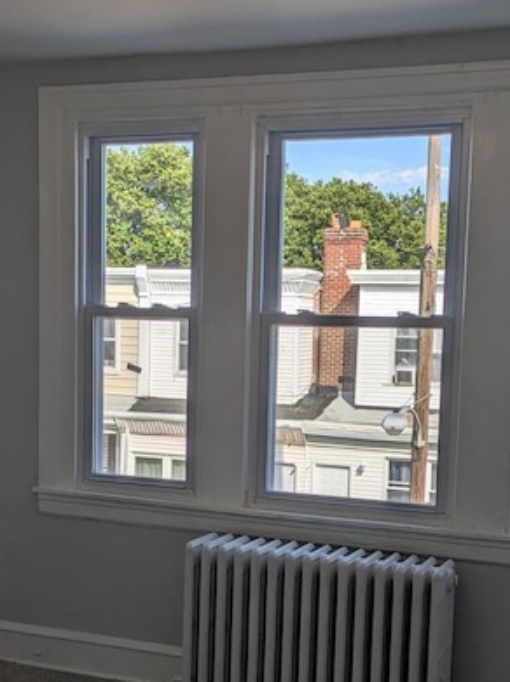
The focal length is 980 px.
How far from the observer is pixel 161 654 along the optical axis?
4.09 m

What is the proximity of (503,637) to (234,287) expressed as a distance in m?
1.74

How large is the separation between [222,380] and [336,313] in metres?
0.54

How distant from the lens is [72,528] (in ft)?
14.1

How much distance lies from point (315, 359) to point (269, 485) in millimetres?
561

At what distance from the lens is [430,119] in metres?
3.79

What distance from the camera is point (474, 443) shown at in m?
3.68

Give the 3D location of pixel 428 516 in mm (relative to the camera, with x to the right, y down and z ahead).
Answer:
(680, 687, 3758)

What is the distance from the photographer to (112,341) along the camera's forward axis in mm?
4332

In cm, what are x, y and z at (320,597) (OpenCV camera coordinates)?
(25, 96, 358)

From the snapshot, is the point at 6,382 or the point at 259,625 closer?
the point at 259,625

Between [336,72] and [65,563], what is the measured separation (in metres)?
2.36

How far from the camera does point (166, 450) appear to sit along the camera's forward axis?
13.9 feet

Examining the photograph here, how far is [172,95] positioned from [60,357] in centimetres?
120

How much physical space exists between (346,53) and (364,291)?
899mm

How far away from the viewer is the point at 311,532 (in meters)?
3.90

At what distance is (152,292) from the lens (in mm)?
4253

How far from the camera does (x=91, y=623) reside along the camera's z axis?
13.9 feet

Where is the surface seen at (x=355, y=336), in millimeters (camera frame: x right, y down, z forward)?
(402, -12, 3930)
